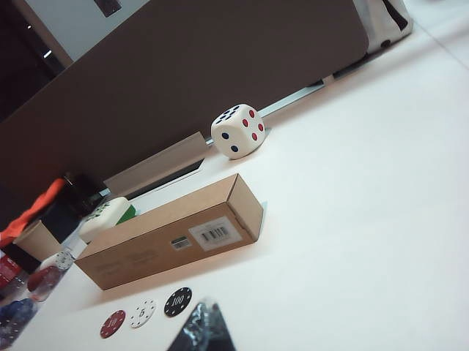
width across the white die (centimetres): 11.0
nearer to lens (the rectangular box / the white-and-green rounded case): rectangular box
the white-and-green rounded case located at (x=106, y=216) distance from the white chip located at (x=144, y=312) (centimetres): 29.9
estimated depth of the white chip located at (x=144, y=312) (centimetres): 41.5
